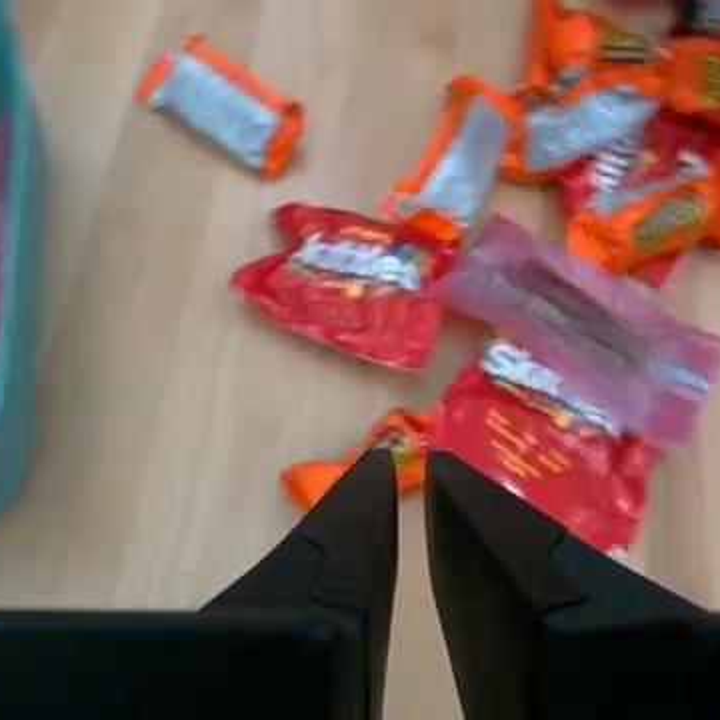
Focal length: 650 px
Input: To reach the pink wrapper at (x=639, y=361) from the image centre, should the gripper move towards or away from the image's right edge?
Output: towards
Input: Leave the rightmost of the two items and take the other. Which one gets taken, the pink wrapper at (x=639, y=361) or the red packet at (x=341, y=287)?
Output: the red packet
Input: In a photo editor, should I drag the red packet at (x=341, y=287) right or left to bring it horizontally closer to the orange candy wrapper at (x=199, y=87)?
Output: left
